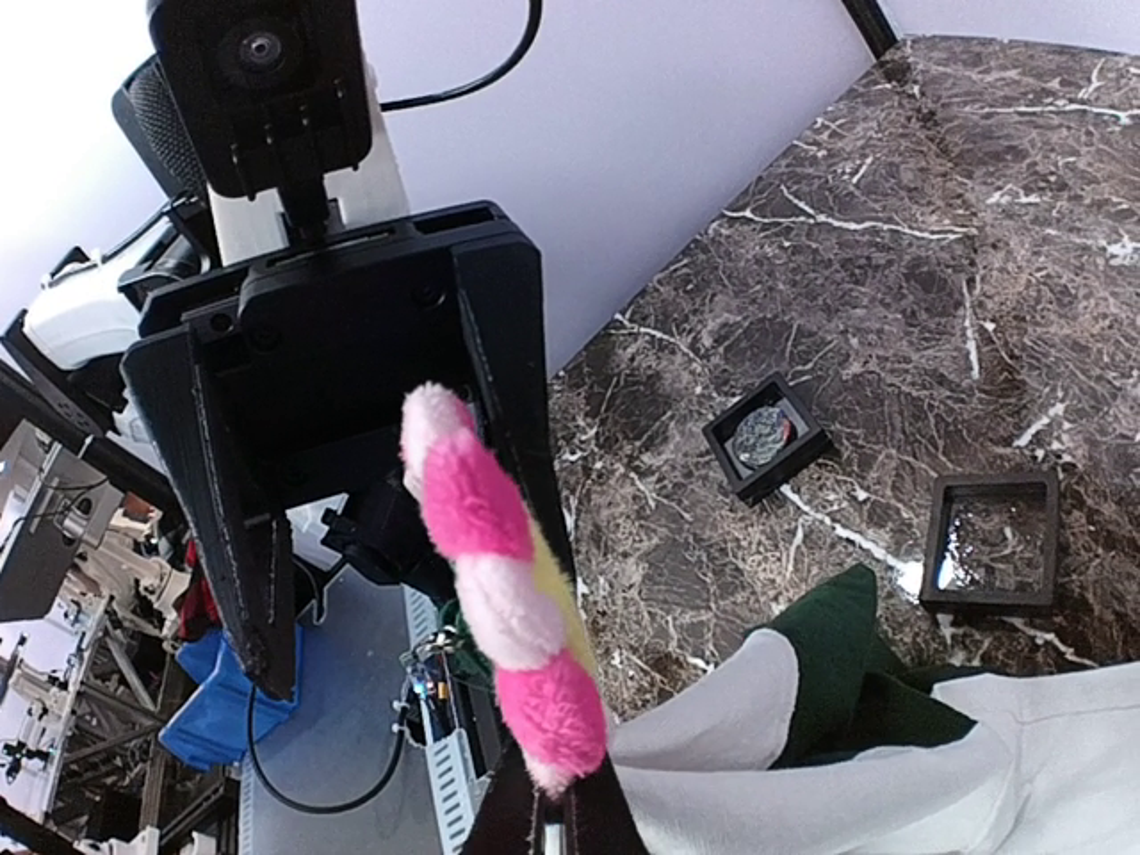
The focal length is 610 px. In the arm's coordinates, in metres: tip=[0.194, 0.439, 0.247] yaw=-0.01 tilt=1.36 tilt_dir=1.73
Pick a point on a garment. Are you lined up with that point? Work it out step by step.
Garment: pixel (754, 765)
Going straight down, the gripper lands at: (692, 786)
Offset right in the image: about 0.005 m
Offset up in the image: about 0.009 m
Image right, in the arm's axes = (cos(yaw), sin(yaw)) = (cos(-0.01), sin(-0.01)) = (1.000, -0.010)
Image up, in the arm's axes = (-sin(yaw), cos(yaw)) = (0.010, 1.000)
Move = offset right * image right + offset up * image up = 0.005 * (1.000, -0.010) + 0.009 * (0.010, 1.000) = (0.005, 0.009) m
Target = tip + move = (0.194, 0.439) + (0.005, 0.009) = (0.199, 0.448) m
Length of the move = sqrt(0.005^2 + 0.009^2) = 0.010 m
Lined up (within 0.02 m)? 0.010 < 0.02, so yes
